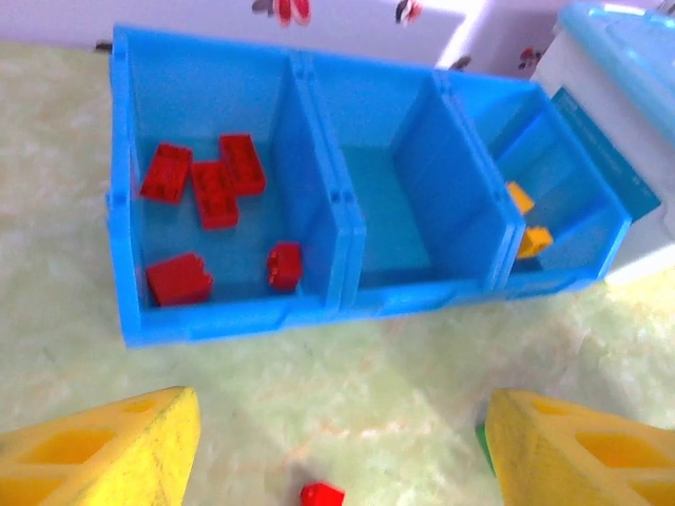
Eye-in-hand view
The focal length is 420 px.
The vector from the low blue tray located at <227, 322> to the light-blue lidded tub located at <622, 63> has a length of 0.469 meters.
The distance from the camera to the low blue tray located at <227, 322> is 0.296 meters.
The distance from the camera to the light-blue lidded tub located at <622, 63> comes out to 0.428 meters.
The picture puts pixel <171, 258> at a depth of 0.320 meters.
The depth gap between pixel <319, 222> and the farther pixel <370, 214> is 0.131 meters.
distance from pixel <107, 82> to pixel <319, 222> is roughly 0.304 meters
The actual distance between pixel <143, 461> and pixel <561, 120> is close to 0.523 meters.
The z-distance from the camera to pixel <248, 284> is 0.365 meters.
